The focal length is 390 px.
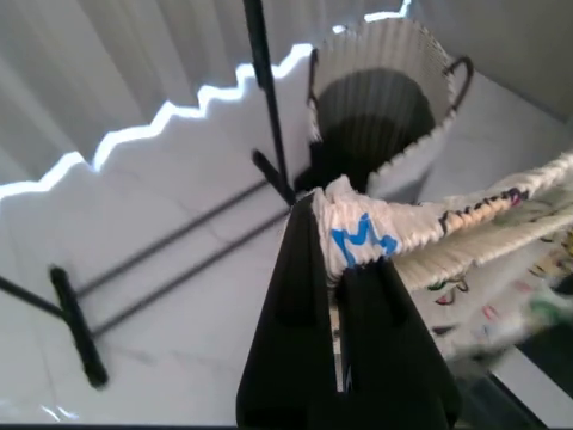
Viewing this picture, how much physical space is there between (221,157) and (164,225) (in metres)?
0.312

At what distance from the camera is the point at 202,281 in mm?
1128

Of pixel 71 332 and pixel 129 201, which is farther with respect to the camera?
pixel 129 201

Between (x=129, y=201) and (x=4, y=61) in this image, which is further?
(x=129, y=201)

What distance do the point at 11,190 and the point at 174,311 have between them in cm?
73.2

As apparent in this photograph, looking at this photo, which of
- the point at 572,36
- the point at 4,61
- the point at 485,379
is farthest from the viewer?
the point at 572,36

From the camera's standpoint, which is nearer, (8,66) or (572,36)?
(8,66)

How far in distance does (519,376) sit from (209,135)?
1204 millimetres

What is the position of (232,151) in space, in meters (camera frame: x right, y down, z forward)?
(-0.190, -0.226, 1.378)

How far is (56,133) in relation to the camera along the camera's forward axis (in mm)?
1221

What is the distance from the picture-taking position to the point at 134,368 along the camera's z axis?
101.1cm

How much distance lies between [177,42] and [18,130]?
544 mm

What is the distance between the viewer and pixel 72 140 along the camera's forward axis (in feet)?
4.126

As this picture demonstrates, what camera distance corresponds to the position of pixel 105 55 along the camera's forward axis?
1.128m

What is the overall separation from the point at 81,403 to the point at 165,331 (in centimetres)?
25.7

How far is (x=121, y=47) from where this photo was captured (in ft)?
3.752

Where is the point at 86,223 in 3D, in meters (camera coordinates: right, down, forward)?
(-0.642, 0.029, 1.255)

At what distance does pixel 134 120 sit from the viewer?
4.398 ft

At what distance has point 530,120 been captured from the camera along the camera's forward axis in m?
1.362

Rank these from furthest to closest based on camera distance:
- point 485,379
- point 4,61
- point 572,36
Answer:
point 572,36
point 4,61
point 485,379

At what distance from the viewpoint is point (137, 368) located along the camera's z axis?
1.010 metres

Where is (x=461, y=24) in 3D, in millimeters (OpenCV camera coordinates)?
(677, -738, 1488)

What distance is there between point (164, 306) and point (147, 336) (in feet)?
0.292
